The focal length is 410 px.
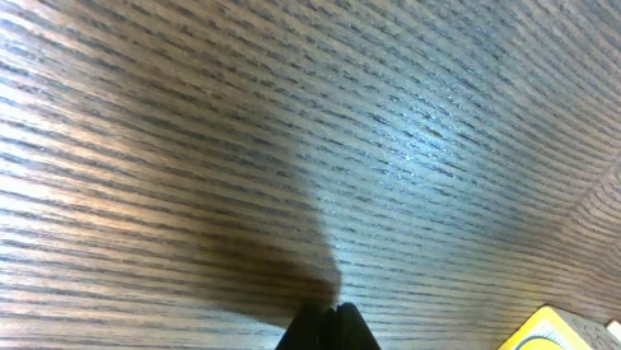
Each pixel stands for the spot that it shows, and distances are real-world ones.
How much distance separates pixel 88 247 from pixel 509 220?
3.72 inches

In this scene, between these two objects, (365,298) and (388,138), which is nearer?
(388,138)

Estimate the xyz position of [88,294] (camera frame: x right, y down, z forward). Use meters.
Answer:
(-0.039, 0.021, 0.075)

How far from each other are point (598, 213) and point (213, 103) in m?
0.115

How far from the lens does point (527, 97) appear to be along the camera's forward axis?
0.272 ft

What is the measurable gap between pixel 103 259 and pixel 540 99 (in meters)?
0.090

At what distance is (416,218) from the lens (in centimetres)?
9.2

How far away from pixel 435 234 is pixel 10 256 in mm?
83

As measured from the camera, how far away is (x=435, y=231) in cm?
9.6

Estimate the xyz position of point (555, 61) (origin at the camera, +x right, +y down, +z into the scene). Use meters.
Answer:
(0.049, -0.023, 0.080)

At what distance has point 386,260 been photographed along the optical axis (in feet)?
0.315

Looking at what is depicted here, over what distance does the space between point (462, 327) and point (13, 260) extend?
11.6cm

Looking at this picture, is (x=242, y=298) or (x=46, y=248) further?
(x=242, y=298)

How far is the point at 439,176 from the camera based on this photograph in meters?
0.087

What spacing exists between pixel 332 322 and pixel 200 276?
0.029 metres

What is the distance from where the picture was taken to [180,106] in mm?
62

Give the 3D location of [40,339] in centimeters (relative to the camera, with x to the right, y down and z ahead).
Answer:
(-4.9, 3.0, 7.7)

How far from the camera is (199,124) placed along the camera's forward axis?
0.211 ft

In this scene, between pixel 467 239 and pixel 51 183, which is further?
pixel 467 239

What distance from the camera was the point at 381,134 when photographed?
0.250ft

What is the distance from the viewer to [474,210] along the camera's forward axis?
9.7 centimetres
